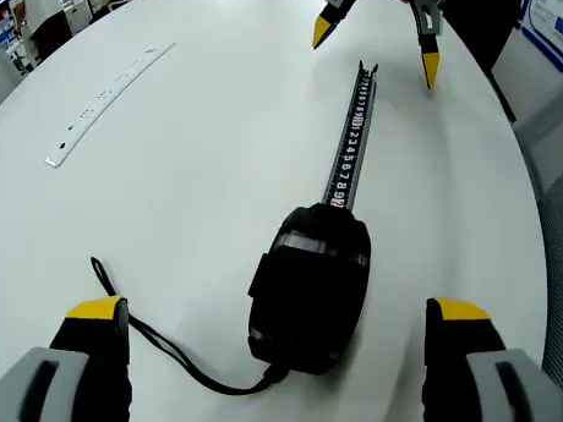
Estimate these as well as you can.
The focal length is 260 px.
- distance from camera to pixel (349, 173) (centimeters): 20.6
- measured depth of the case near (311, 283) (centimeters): 9.2
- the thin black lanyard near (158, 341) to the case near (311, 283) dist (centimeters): 12.9
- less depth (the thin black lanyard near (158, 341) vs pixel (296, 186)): thin black lanyard near (158, 341)
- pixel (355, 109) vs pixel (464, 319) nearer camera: pixel (464, 319)
